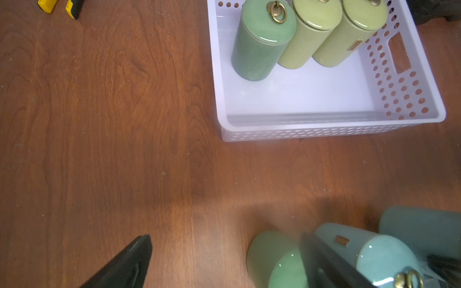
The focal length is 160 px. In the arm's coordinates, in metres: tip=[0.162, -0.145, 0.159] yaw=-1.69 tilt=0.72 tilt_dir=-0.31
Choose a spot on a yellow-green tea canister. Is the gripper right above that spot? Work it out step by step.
Yellow-green tea canister: at (319, 14)
Going straight down, the gripper lands at: (211, 207)
Gap right in the image ≈ 0.143 m
Gap up in the image ≈ 0.252 m
Image right, in the arm's axes = (cos(yaw), sin(yaw)) = (cos(-1.69), sin(-1.69)) = (-0.119, -0.993)
Image up, in the arm's axes = (-sin(yaw), cos(yaw)) = (0.993, -0.119)
Move = gap right × image right + gap up × image up = 0.143 × (-0.119, -0.993) + 0.252 × (0.993, -0.119) = (0.233, -0.172) m
New position = tip + move = (0.162, -0.145) + (0.233, -0.172) = (0.395, -0.317) m
Length of the move = √(0.233² + (-0.172)²) = 0.290 m
Lined up (within 0.02 m)? 0.290 ≥ 0.02, so no
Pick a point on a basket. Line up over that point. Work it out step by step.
Basket: at (378, 94)
Going straight down, the gripper lands at: (211, 207)
Gap right in the image ≈ 0.331 m
Gap up in the image ≈ 0.198 m
Image right, in the arm's axes = (cos(yaw), sin(yaw)) = (cos(-1.69), sin(-1.69)) = (-0.119, -0.993)
Image up, in the arm's axes = (-sin(yaw), cos(yaw)) = (0.993, -0.119)
Move = gap right × image right + gap up × image up = 0.331 × (-0.119, -0.993) + 0.198 × (0.993, -0.119) = (0.157, -0.352) m
New position = tip + move = (0.162, -0.145) + (0.157, -0.352) = (0.319, -0.497) m
Length of the move = √(0.157² + (-0.352)²) = 0.385 m
Already lined up (within 0.02 m)? 0.385 ≥ 0.02, so no
